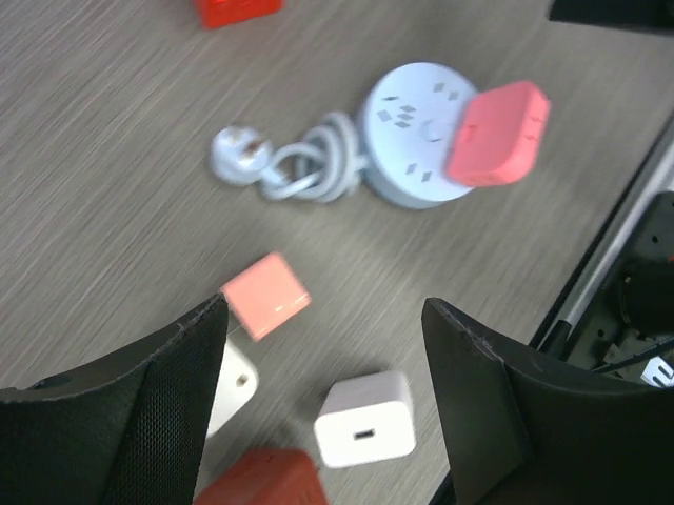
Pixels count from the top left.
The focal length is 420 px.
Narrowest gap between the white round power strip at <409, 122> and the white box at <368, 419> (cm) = 11.2
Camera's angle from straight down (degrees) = 14
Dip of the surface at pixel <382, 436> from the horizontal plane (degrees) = 25
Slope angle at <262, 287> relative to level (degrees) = 6
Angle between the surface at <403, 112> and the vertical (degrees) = 87
